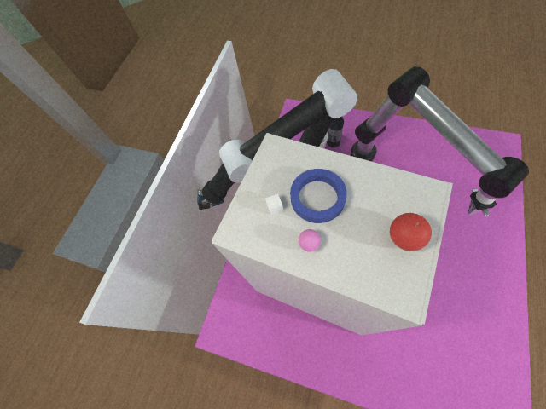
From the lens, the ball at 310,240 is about 20 in away.
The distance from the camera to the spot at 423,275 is 20 in.
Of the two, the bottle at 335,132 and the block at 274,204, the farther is the bottle.
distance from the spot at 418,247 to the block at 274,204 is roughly 10 in
